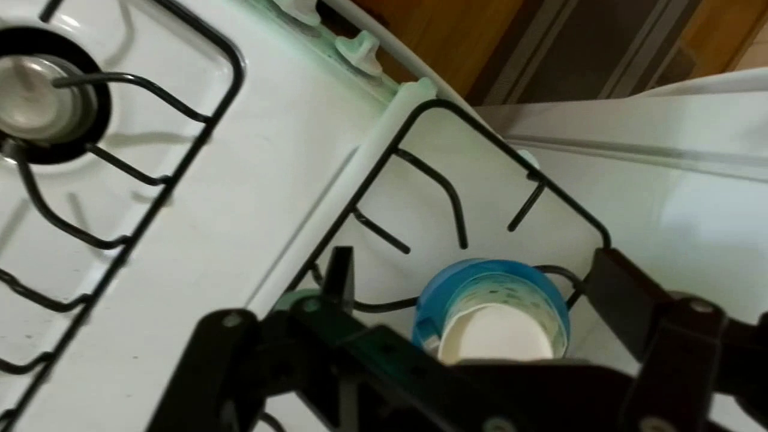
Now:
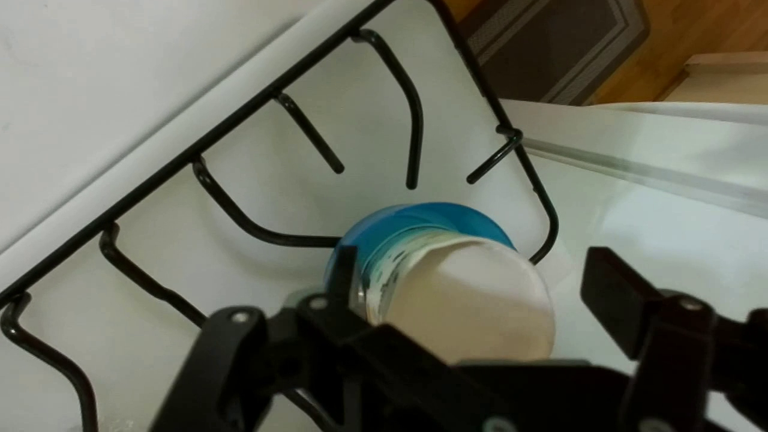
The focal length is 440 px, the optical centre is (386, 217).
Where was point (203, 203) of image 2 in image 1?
hidden
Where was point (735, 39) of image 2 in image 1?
out of view
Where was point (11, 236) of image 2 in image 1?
hidden
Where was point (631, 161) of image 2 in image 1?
[680, 149]
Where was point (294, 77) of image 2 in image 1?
[361, 195]
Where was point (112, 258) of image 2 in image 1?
hidden
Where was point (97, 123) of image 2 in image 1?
[247, 262]
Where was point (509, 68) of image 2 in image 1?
[570, 47]
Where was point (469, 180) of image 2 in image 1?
[510, 228]
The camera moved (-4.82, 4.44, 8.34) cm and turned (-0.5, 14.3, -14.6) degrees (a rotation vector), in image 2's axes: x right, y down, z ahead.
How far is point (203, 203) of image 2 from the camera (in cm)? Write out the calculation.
In image 1: hidden, so can't triangulate
Depth by eye ~ 26.4 cm
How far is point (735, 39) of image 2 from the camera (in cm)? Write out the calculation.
In image 1: out of view, so can't triangulate
Depth by eye ~ 155.1 cm
